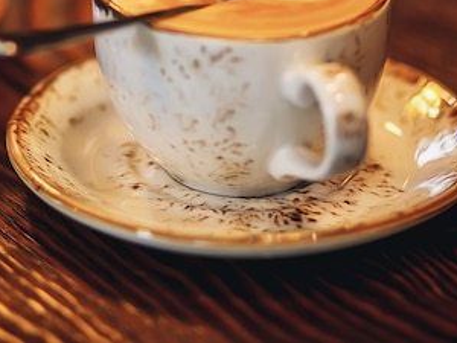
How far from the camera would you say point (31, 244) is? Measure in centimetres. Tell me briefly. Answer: Approximately 53.8 cm.
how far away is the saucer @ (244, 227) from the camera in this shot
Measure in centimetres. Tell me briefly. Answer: The saucer @ (244, 227) sits about 52.8 cm away.
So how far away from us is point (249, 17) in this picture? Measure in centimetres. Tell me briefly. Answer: Close to 51.8 cm.
